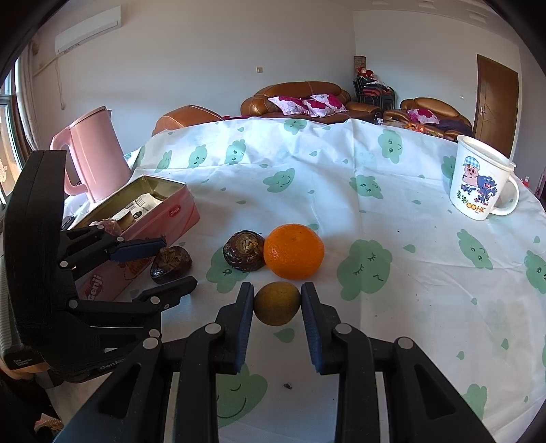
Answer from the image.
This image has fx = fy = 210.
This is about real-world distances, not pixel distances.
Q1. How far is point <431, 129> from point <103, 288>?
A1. 316.7 centimeters

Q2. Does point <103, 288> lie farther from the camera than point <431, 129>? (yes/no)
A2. no

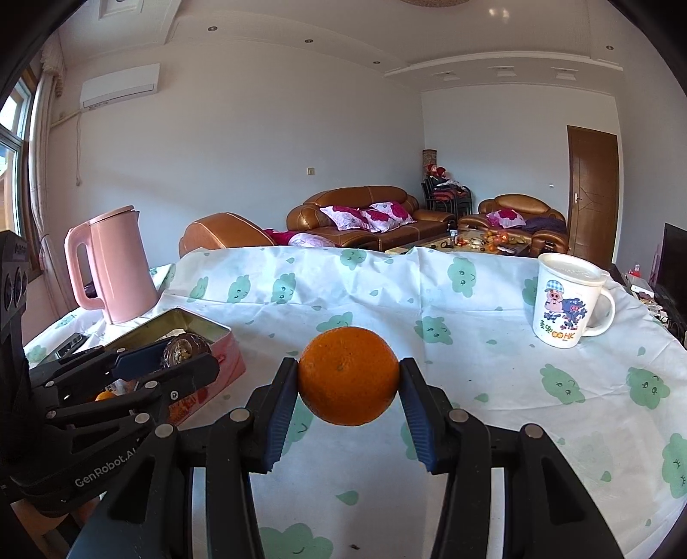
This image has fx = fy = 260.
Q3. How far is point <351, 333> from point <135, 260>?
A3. 49.9 centimeters

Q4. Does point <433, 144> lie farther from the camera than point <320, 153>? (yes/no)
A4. yes

